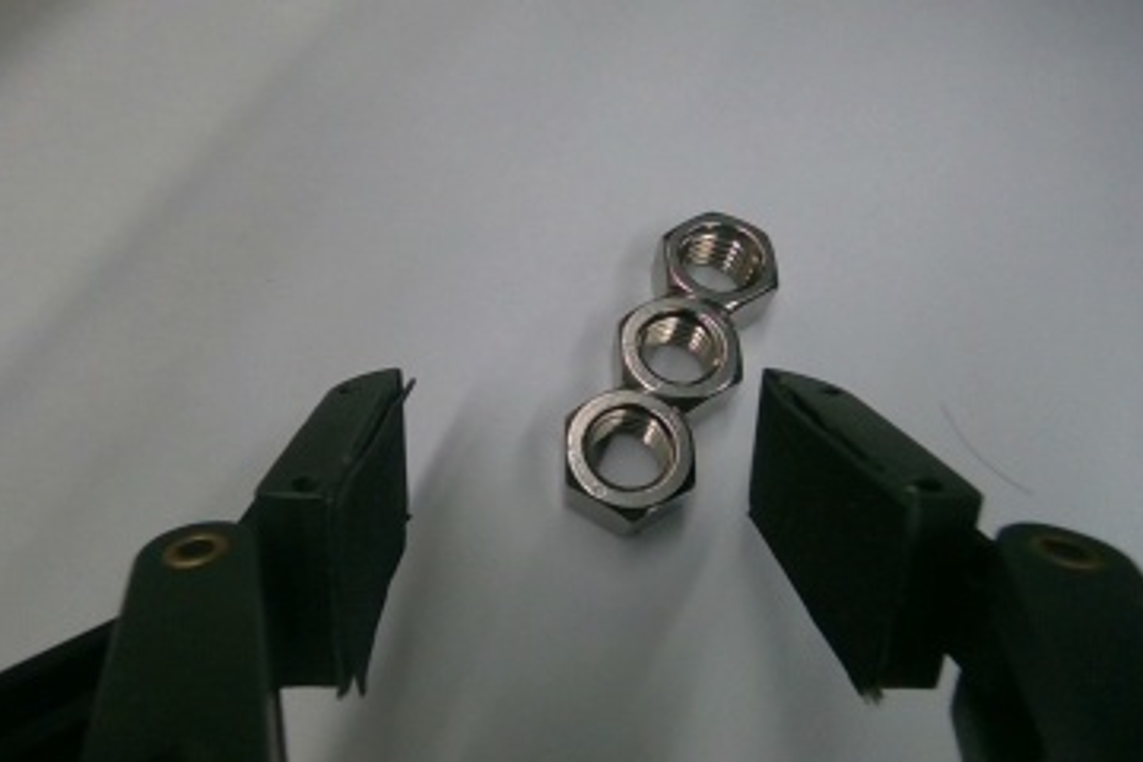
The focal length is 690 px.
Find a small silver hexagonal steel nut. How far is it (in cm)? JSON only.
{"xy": [623, 414], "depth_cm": 11.8}
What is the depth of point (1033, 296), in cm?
13.3
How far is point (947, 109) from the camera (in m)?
0.155
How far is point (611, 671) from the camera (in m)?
0.106
